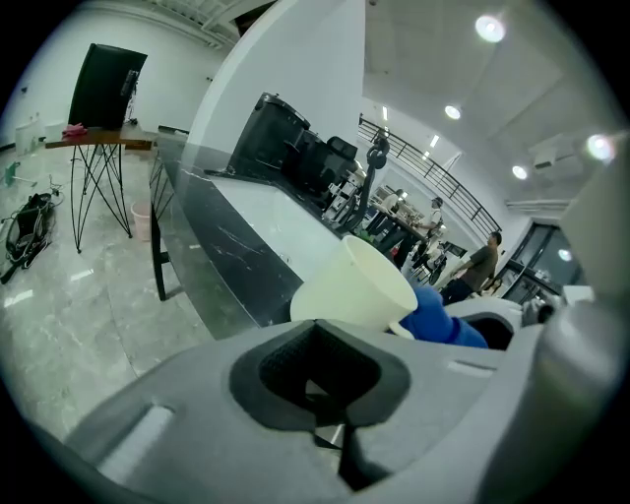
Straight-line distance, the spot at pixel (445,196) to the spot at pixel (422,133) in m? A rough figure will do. Approx. 2.6 metres
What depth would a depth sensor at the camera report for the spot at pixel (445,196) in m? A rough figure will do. Approx. 4.2 metres
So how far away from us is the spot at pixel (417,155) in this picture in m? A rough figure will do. Approx. 4.5 metres
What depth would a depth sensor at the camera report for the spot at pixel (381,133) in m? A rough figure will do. Approx. 4.9 metres
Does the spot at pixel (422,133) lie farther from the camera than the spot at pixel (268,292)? Yes
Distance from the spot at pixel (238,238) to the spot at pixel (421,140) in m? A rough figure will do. Approx. 7.3 metres
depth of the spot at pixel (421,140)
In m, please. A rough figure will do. Approx. 4.3 metres
